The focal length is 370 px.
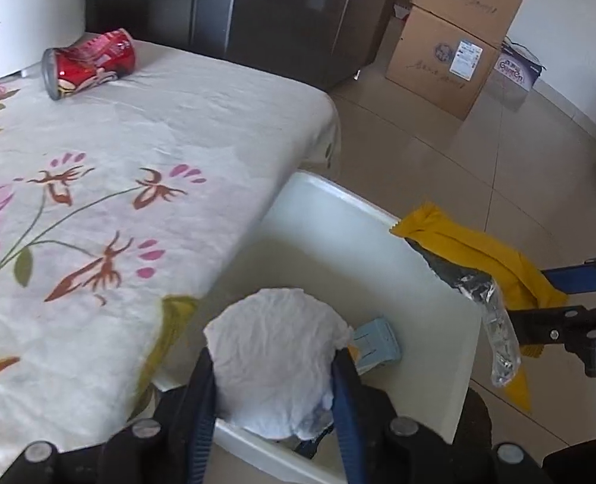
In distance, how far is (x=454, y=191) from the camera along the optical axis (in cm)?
84.4

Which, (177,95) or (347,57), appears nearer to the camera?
(177,95)

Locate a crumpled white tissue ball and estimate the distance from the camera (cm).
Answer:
(273, 358), 11.0 cm

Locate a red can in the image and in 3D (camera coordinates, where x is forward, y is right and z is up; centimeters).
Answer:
[89,64], at (25.8, -18.0, 16.2)

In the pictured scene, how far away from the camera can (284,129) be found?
280 mm

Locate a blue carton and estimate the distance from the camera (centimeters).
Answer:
[377,340], 36.6 centimeters

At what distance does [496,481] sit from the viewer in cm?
5.5

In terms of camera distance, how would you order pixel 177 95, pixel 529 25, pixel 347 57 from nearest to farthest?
pixel 177 95 < pixel 347 57 < pixel 529 25

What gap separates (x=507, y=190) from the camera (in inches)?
36.94

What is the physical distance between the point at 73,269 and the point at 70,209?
0.04 metres

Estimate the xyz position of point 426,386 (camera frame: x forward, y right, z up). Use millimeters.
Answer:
(285, 113, -123)

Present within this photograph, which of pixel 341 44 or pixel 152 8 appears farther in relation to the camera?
pixel 341 44

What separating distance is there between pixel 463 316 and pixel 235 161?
224 millimetres

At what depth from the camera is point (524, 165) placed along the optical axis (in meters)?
1.09

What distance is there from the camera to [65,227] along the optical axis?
0.18 meters

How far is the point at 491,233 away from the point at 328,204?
0.63 m

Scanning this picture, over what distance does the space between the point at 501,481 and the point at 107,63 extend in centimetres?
36.0

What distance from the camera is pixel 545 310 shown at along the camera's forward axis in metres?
0.15

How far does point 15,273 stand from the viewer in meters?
0.15

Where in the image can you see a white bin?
(410,346)

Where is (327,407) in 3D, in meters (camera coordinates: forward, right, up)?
(0.111, 0.010, -0.054)
